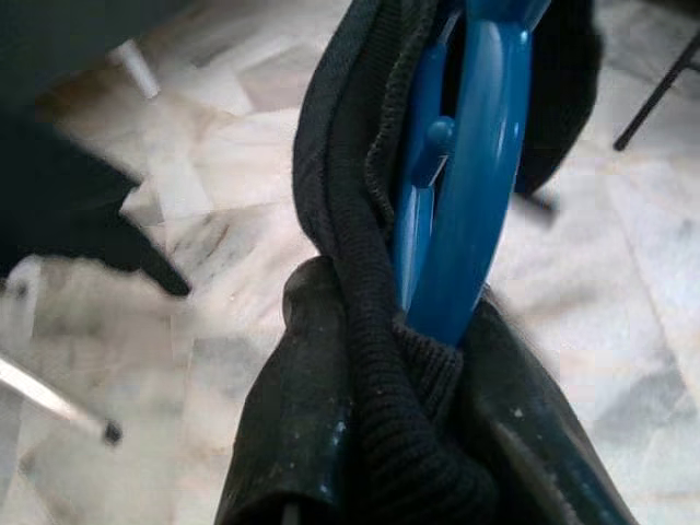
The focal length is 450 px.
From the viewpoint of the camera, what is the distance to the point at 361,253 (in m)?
0.076

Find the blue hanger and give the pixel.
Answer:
(473, 197)

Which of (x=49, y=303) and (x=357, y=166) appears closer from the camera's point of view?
(x=357, y=166)

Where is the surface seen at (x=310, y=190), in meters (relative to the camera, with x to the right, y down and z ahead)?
(-0.009, -0.015, 0.093)

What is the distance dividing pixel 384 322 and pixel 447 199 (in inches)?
0.75

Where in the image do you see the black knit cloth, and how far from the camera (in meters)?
(348,229), 0.082 meters

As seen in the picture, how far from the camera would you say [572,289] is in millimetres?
861

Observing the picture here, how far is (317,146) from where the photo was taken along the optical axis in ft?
0.307

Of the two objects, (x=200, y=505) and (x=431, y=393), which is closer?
(x=431, y=393)

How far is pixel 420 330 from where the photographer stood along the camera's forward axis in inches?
2.49

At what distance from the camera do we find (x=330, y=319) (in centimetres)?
6.5

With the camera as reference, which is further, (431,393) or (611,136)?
(611,136)

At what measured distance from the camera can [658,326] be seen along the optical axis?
817 millimetres

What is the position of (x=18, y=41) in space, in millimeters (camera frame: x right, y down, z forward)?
(-695, -459, 912)

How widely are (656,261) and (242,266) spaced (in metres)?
0.850

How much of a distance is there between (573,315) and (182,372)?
762 mm

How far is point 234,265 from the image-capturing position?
97.5cm

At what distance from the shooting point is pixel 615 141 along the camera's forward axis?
994mm

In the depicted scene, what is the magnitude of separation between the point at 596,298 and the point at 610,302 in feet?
0.086
